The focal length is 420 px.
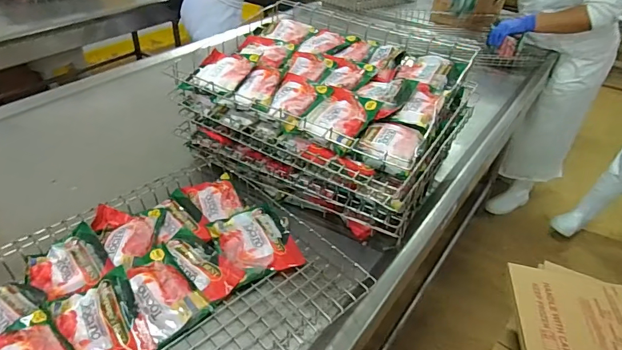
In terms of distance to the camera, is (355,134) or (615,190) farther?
(615,190)

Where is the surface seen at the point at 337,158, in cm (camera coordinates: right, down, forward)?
(4.6, -2.9, 73.3)

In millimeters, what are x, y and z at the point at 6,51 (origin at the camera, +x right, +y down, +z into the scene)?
(-1126, -456, 1512)

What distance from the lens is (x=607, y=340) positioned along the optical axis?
823 millimetres

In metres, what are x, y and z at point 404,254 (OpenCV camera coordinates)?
(0.162, 0.138, 0.731)

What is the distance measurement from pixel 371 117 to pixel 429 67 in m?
0.23

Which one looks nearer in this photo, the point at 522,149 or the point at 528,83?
the point at 528,83

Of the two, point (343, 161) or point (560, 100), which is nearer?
point (343, 161)

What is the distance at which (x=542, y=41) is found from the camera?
4.901ft

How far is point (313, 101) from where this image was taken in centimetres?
79.3

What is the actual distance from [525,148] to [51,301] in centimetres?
178.3

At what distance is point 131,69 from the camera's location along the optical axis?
137.2 cm

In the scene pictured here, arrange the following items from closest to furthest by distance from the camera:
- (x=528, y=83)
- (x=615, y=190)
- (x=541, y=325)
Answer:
(x=541, y=325) → (x=528, y=83) → (x=615, y=190)

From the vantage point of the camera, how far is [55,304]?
1.940 feet

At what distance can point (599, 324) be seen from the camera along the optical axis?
2.794 feet

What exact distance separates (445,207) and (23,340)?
74.0 cm

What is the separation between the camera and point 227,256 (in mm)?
683

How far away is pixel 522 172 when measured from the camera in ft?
6.08

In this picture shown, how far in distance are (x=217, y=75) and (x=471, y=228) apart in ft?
4.83

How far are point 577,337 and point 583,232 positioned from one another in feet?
3.99

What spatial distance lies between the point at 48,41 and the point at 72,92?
23.57 inches

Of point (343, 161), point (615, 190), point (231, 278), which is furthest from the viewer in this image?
point (615, 190)

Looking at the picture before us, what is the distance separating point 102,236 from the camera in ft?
2.32
